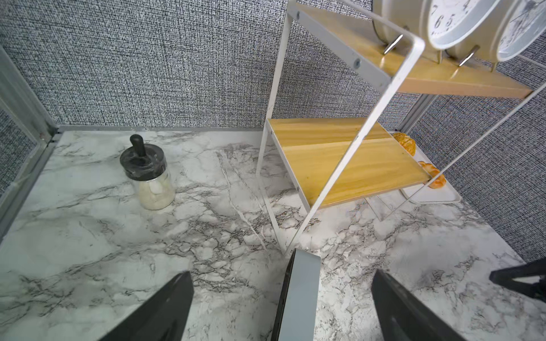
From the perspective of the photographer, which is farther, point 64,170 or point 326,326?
point 64,170

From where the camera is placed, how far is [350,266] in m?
0.40

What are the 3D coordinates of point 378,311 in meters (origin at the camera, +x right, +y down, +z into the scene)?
(0.046, 0.060, 0.088)

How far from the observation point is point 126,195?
1.232ft

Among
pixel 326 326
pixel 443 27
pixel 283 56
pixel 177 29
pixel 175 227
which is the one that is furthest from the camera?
pixel 177 29

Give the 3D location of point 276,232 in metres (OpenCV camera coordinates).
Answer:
(-0.006, 0.116, 0.401)

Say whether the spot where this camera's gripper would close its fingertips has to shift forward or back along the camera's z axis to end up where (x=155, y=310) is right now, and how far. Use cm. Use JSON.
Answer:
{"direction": "back", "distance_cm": 2.7}

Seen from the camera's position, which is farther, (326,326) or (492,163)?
(492,163)

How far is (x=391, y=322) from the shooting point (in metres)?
0.08

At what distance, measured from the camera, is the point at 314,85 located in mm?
622

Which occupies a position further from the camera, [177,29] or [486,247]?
[486,247]

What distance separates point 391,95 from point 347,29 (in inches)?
4.68

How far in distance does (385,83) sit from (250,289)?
13.18 inches

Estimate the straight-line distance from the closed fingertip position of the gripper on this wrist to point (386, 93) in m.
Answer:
0.15

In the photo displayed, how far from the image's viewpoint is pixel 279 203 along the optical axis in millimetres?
447

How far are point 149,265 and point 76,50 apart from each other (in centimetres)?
44.4

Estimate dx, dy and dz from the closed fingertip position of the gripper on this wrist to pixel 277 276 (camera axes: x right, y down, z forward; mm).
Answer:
(-3, 126, 254)

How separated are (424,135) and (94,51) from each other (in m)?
1.07

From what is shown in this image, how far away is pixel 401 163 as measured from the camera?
383 millimetres

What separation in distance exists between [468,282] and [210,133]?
0.72m

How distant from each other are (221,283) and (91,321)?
0.17 meters

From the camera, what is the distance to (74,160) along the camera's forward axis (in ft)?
1.30

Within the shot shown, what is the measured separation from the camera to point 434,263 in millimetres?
447

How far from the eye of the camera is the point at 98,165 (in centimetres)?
40.1

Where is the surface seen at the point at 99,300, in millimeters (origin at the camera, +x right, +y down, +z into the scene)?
(-258, 171, 272)

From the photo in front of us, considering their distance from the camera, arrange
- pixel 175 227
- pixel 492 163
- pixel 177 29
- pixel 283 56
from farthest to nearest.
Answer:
1. pixel 492 163
2. pixel 177 29
3. pixel 175 227
4. pixel 283 56

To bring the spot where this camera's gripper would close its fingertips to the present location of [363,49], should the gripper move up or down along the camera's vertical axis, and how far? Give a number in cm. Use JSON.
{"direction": "up", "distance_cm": 15.8}
